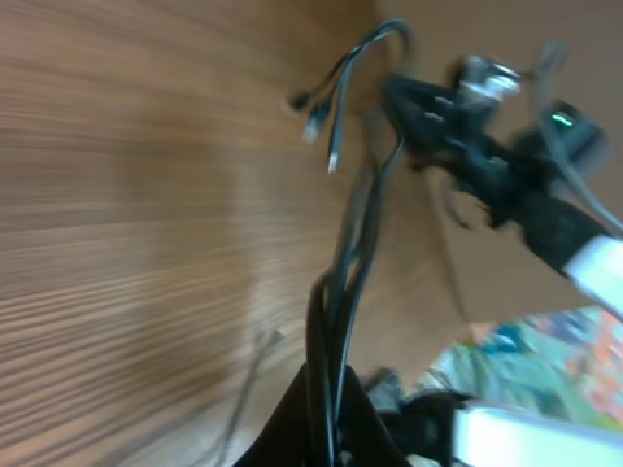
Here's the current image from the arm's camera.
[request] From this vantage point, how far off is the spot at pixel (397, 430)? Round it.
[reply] approx. 0.44 meters
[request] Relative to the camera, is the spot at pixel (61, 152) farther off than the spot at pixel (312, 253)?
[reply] no
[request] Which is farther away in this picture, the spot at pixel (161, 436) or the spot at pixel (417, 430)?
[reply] the spot at pixel (417, 430)
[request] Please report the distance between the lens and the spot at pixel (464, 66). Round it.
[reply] approx. 0.45 meters
